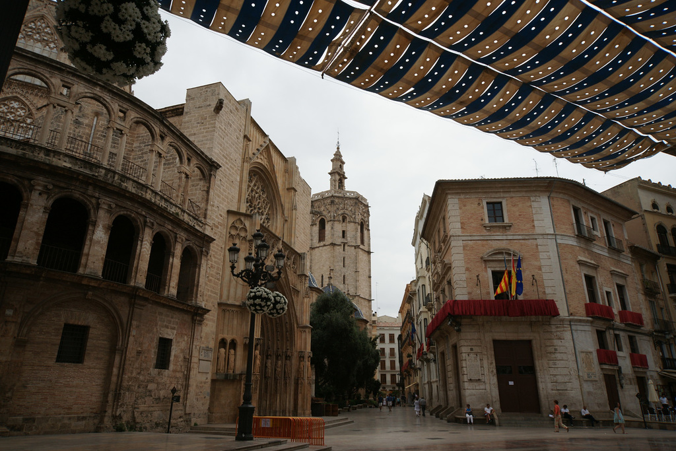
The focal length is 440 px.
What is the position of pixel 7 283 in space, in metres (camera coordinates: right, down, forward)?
(-8.73, 1.54, 11.59)

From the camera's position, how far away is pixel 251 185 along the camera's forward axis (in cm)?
2555

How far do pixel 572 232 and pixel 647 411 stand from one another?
383 inches

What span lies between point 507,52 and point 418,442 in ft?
39.3

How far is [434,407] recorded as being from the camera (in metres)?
30.4

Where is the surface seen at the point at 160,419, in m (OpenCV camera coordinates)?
(-6.07, 6.62, 14.96)

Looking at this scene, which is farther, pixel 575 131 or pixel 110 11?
pixel 575 131

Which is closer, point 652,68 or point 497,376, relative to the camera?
point 652,68

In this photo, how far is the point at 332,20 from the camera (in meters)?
3.59

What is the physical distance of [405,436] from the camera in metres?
15.4

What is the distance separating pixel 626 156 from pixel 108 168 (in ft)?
46.6

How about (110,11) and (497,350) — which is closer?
(110,11)

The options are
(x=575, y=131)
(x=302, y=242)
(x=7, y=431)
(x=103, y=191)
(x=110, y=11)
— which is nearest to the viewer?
(x=110, y=11)

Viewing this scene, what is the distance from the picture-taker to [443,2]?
3.32 meters

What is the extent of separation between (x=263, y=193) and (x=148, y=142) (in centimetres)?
847

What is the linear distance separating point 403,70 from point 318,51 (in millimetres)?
794

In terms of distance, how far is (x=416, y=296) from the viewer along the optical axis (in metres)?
45.8

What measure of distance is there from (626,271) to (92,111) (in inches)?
1164

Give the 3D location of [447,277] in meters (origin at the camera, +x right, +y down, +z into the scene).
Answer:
(6.21, 2.96, 24.92)

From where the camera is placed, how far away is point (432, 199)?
1040 inches

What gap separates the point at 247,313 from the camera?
65.1 ft

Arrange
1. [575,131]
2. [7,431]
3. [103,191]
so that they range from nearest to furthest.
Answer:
[575,131] → [7,431] → [103,191]

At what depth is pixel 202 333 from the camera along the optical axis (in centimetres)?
1809
